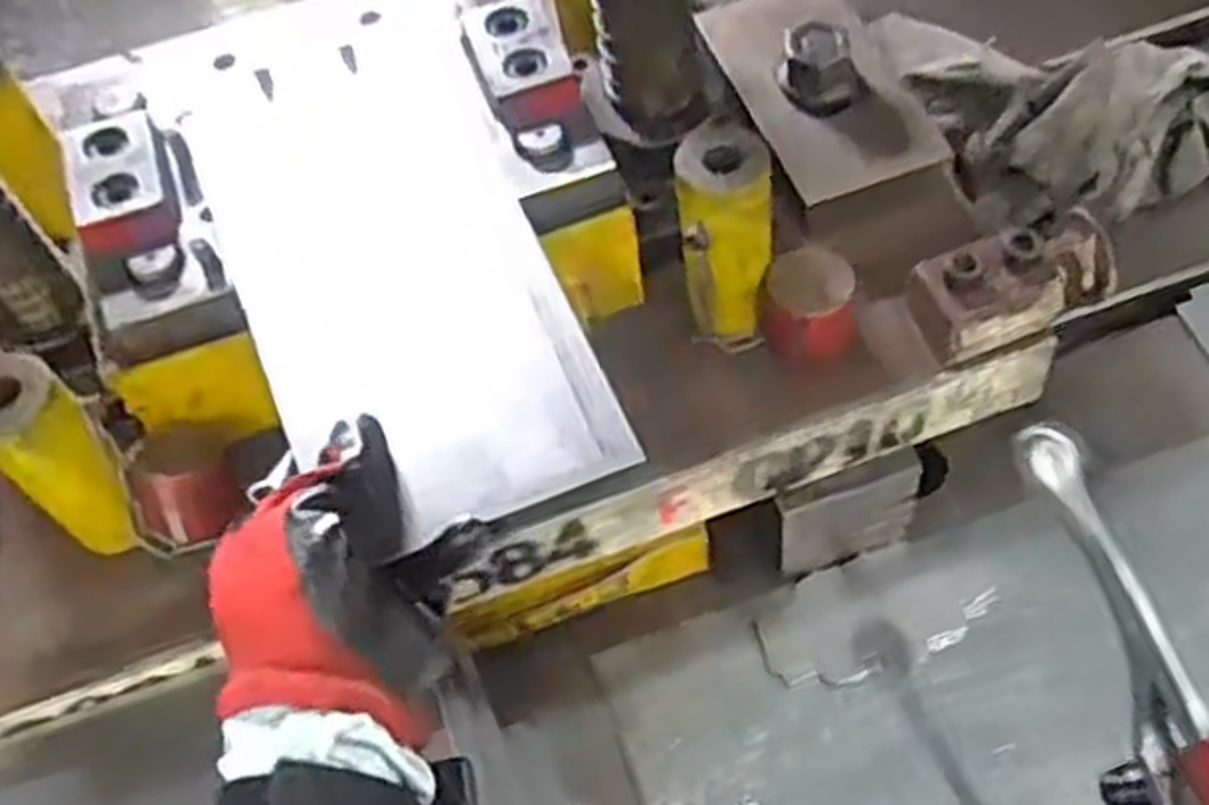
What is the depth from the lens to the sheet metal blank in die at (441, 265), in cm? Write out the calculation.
Opposite edges: (287, 61), (497, 520)
True size across the line of sight ≈ 20.8 cm
Size in pixels = √((497 − 287)² + (520 − 61)²) = 505 px
Focal length ≈ 1200 px
Depth = focal length × true size ÷ size in pixels = 1200 × 20.8 ÷ 505 = 49.4 cm
